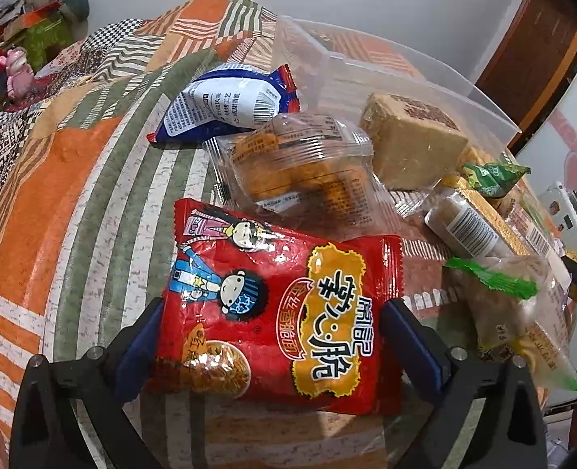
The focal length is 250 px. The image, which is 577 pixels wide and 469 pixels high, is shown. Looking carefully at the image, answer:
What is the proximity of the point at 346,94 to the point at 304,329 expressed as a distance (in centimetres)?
13.4

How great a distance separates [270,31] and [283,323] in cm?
58.1

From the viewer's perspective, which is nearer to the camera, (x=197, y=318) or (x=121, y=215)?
(x=197, y=318)

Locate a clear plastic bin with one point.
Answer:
(400, 72)

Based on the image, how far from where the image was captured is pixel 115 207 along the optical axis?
0.119m

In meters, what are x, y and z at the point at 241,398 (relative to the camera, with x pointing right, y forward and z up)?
(-0.016, 0.073, -0.058)

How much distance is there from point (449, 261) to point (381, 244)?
0.061 metres

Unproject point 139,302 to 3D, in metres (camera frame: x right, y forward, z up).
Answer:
(-0.074, 0.105, -0.034)

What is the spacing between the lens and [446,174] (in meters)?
0.158

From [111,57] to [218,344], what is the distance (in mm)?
524

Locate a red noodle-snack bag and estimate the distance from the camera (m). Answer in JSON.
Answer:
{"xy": [262, 259], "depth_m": 0.092}

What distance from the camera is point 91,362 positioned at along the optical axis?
52 mm

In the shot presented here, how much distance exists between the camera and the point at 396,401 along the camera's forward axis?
0.279ft

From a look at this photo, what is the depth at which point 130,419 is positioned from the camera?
0.070 metres

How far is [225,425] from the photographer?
0.262 ft

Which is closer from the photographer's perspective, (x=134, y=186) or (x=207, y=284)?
(x=207, y=284)

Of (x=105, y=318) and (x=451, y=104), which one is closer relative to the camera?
(x=105, y=318)

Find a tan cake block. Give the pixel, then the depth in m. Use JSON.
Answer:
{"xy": [408, 141], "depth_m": 0.130}

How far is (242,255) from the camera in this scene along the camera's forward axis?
0.302 feet

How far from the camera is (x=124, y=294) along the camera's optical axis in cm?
10.4

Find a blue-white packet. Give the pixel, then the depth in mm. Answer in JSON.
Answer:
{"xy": [229, 105], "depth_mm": 138}
